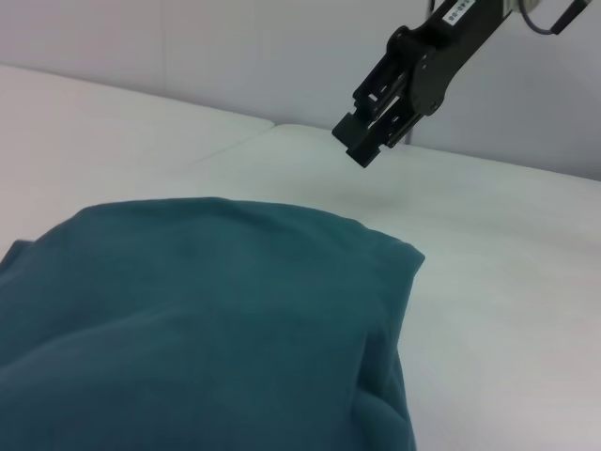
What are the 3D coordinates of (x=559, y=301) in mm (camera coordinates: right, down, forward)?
(181, 49, 394)

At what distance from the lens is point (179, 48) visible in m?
0.800

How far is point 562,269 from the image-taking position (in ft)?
1.435

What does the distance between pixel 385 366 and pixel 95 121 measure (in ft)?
1.882

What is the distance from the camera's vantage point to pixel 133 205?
36.8 centimetres

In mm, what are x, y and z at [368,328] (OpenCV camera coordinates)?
(33, 44, 252)

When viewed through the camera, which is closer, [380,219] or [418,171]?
[380,219]

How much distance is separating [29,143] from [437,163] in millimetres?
448

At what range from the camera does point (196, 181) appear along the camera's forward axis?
0.553 m

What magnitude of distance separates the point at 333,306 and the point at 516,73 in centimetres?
48.3

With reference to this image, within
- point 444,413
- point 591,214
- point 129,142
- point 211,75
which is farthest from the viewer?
point 211,75

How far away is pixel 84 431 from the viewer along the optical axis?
18.7 centimetres

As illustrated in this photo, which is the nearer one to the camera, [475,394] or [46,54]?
[475,394]

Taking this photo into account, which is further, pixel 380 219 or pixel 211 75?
pixel 211 75

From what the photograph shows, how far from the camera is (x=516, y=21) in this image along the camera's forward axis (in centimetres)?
61.3

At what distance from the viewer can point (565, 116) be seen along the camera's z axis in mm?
635

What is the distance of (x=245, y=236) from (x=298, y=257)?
1.55 inches

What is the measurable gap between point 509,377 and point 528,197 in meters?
0.309

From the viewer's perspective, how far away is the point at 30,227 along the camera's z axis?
17.23 inches

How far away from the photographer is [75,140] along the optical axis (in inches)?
24.87

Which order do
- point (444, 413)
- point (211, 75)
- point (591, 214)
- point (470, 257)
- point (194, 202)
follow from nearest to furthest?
point (444, 413), point (194, 202), point (470, 257), point (591, 214), point (211, 75)

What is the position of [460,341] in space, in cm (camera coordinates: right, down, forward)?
(9.9, 6.7, 34.3)

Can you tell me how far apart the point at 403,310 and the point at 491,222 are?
0.886 ft
